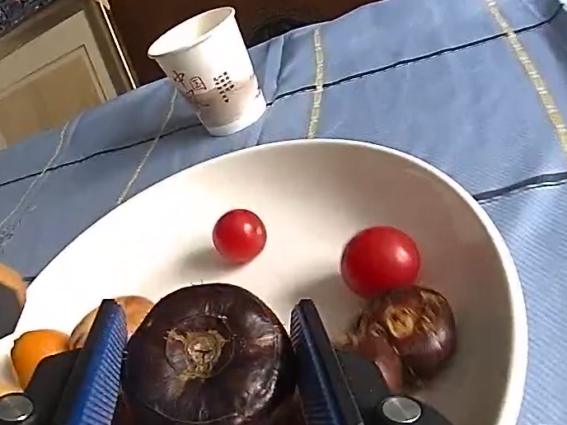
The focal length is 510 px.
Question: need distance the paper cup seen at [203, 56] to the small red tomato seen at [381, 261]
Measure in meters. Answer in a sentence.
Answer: The distance of the paper cup seen at [203, 56] from the small red tomato seen at [381, 261] is about 0.222 meters.

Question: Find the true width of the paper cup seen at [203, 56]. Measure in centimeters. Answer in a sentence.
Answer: The breadth of the paper cup seen at [203, 56] is about 5.9 centimeters.

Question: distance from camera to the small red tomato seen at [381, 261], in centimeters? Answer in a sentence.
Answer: The small red tomato seen at [381, 261] has a depth from the camera of 18.3 centimeters.

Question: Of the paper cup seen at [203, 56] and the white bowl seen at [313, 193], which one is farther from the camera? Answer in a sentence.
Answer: Ranking the white bowl seen at [313, 193] and the paper cup seen at [203, 56] by depth, the farther comes out as the paper cup.

